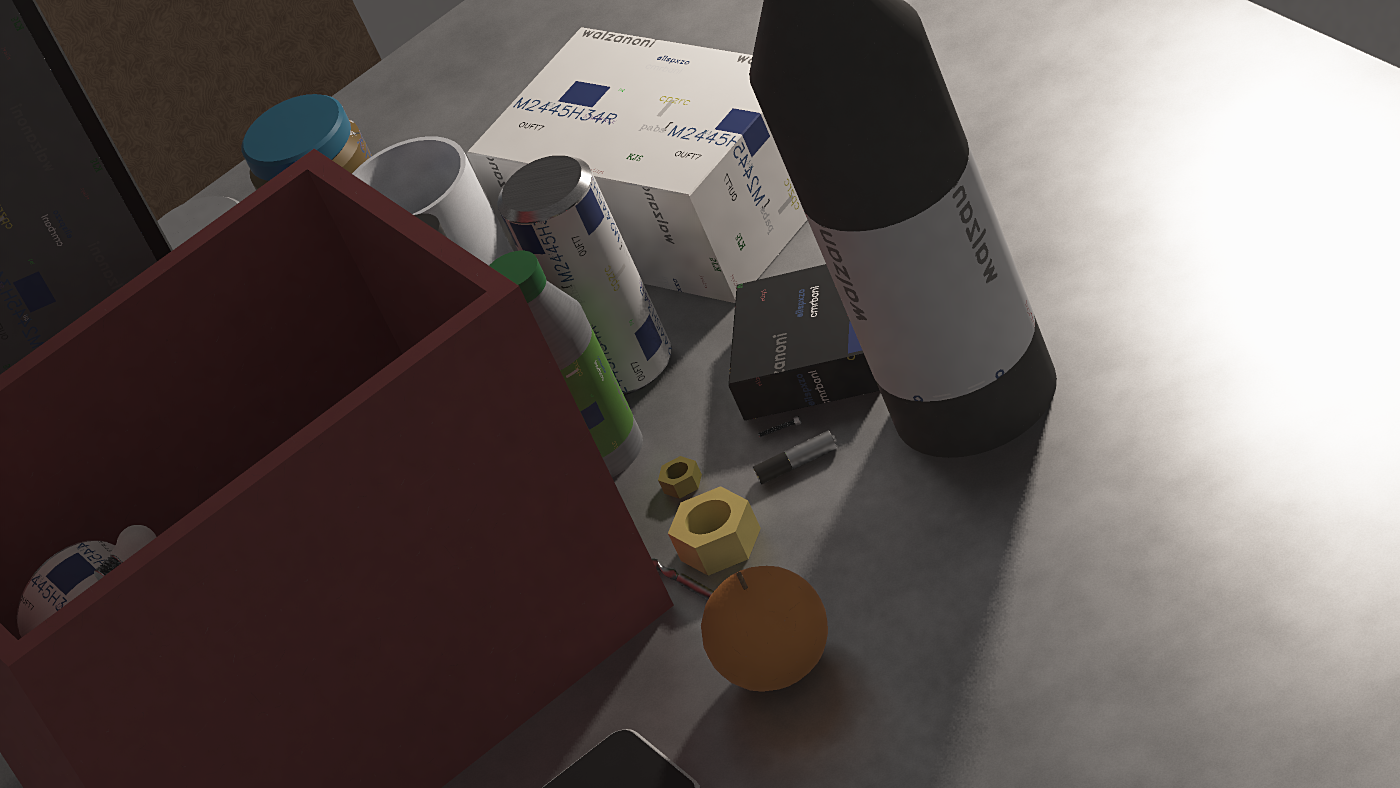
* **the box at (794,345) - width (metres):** 0.07
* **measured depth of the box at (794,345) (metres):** 2.16
